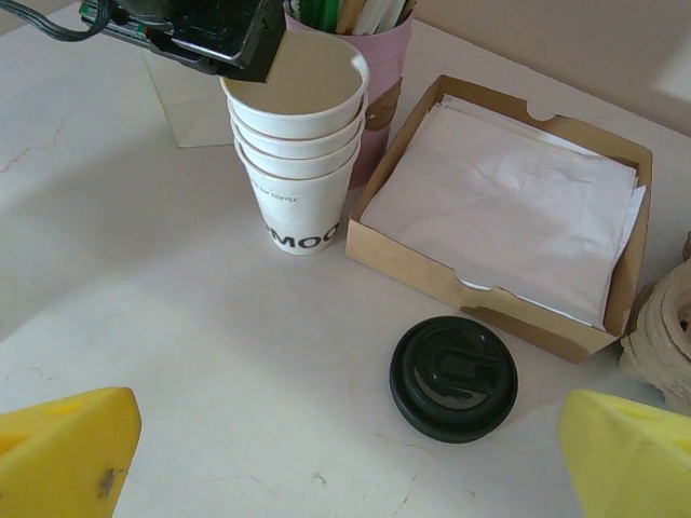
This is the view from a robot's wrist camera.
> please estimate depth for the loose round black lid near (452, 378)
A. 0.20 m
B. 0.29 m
B.
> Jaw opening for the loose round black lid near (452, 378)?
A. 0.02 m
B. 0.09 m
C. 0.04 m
B.
